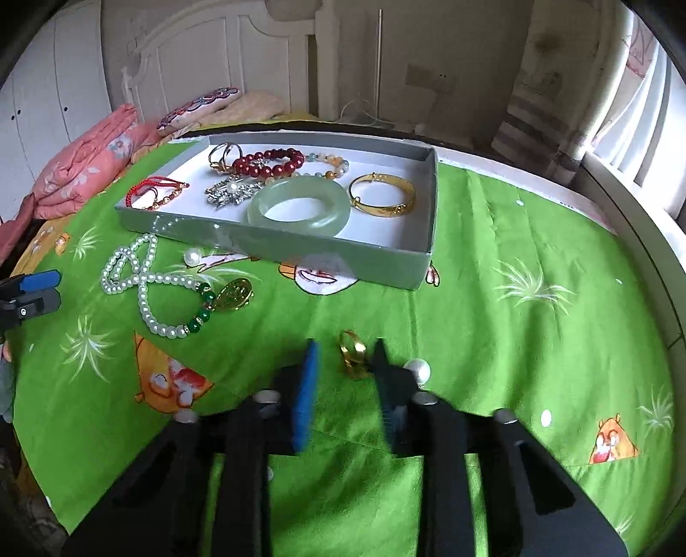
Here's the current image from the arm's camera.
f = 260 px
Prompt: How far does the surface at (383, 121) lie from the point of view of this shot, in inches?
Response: 32.5 in

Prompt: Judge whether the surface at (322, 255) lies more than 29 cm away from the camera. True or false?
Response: False

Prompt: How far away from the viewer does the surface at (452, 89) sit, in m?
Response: 0.697 m

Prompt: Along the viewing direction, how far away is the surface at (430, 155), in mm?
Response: 234 mm

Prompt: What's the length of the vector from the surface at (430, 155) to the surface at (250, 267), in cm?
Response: 20.1 cm

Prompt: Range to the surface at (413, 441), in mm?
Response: 65 mm

